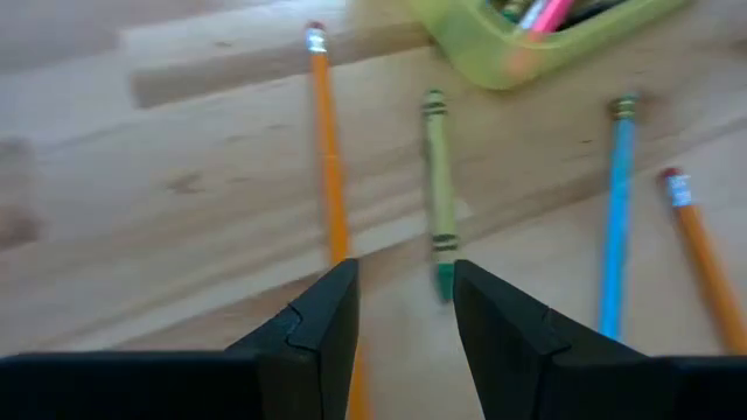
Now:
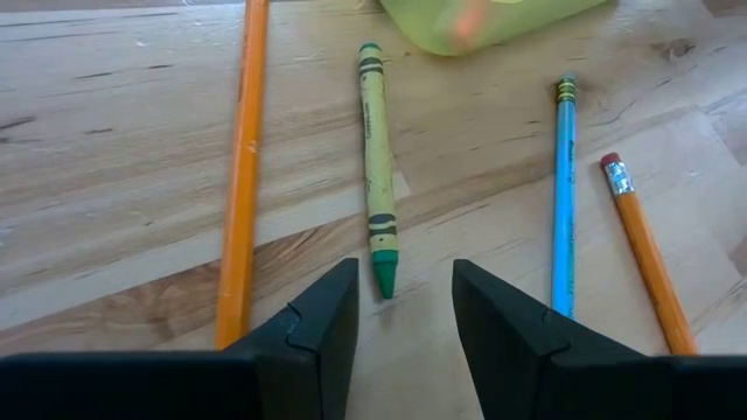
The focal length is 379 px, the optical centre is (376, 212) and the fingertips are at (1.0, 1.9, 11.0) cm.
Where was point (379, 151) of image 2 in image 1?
[441, 181]
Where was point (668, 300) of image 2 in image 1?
[731, 310]
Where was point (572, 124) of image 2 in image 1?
[628, 140]
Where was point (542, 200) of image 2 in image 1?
[596, 214]
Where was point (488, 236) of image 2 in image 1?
[542, 248]
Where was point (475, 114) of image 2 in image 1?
[532, 139]
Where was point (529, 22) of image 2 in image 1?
[587, 45]
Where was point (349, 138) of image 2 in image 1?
[417, 171]
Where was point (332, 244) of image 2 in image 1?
[406, 259]
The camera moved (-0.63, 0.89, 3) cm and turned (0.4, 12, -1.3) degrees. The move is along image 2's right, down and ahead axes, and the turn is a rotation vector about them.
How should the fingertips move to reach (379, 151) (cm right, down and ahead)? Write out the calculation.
Match in image 1: (441, 181)
Lens distortion: small
With the camera's turn undone = (441, 181) rotated by (-0.4, -12, 1.3) degrees = (362, 185)
Shift in y = 185 - 151 = 34 px
Pixels from centre = 185 - 212 = -27 px
Depth = (focal length · move down - pixels from centre · move ahead) / shift = (379 · 0.89 - (-27) · 3) / 34 = (337.31 - (-81)) / 34 = 418.31 / 34 = 12.3 cm
Right of the camera = (x - centre x) · depth / focal length = (379 - 376) · 12.3 / 379 = 0.1 cm
Down from the camera = (y - centre y) · depth / focal length = (151 - 212) · 12.3 / 379 = -2.0 cm
Offset = (right, down, depth) - fingertips = (0.1, -2.0, 12.3) - (1.0, 1.9, 11.0) = (-0.9, -3.9, 1.3) cm
If I closed now, would that point be between the fingertips? no
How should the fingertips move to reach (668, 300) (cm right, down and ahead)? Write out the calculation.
Match in image 1: (731, 310)
Lens distortion: small
With the camera's turn undone = (731, 310) rotated by (-0.4, -12, 1.3) degrees = (603, 304)
Shift in x = 603 - 668 = -65 px
Pixels from centre = 603 - 376 = 227 px
Depth = (focal length · move right - pixels from centre · move ahead) / shift = (379 · (-0.63) - 227 · 3) / (-65) = (-238.77 - 681) / (-65) = -919.77 / (-65) = 14.2 cm
Right of the camera ≈ 11.1 cm
Down from the camera ≈ 3.3 cm
Offset = (right, down, depth) - fingertips = (11.1, 3.3, 14.2) - (1.0, 1.9, 11.0) = (10.1, 1.4, 3.2) cm
If I closed now, would that point be between the fingertips? no
